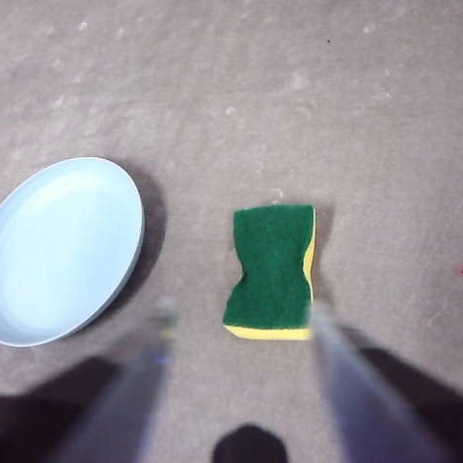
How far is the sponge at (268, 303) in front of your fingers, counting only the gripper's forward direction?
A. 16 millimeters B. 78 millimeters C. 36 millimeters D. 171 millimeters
D
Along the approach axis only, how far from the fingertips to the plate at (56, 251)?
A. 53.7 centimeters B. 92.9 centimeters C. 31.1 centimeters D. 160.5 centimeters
C
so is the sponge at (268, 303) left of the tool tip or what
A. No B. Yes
A
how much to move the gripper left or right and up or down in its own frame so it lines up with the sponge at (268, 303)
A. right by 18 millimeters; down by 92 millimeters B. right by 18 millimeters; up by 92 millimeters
A
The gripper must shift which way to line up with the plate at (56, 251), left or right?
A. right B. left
B
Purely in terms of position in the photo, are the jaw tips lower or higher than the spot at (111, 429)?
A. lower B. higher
B
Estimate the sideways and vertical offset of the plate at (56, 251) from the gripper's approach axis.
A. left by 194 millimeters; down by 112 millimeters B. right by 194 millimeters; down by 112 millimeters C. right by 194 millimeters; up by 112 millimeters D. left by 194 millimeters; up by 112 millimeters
A
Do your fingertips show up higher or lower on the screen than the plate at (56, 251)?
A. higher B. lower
B
